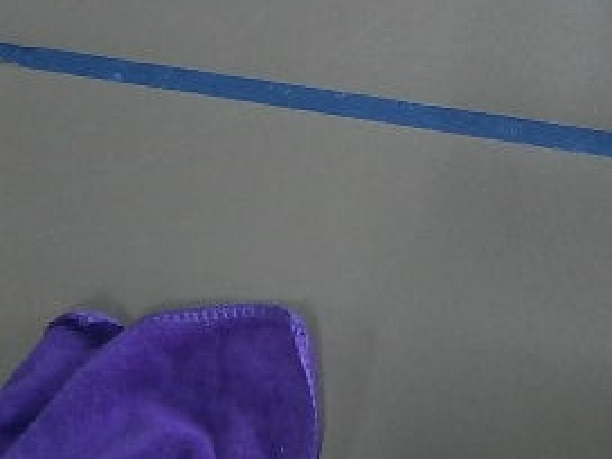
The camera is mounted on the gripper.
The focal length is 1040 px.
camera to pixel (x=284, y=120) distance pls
~423 mm
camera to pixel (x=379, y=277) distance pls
~401 mm
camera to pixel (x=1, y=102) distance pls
~462 mm
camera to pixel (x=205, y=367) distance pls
~413 mm
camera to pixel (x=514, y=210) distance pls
~389 mm
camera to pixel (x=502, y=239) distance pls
~389 mm
